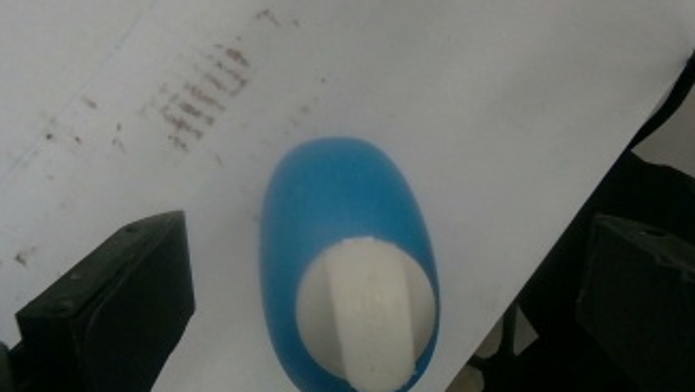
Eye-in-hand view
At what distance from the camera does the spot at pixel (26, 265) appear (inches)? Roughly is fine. Around 11 in.
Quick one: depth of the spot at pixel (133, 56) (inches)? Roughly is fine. Around 11 in.
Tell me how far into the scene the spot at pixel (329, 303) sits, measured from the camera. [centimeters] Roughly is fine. Around 10 cm.
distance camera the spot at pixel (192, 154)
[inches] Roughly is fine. Around 11 in.
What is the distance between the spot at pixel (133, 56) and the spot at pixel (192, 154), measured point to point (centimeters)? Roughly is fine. Around 7 cm.
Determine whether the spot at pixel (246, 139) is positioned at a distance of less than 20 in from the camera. Yep.
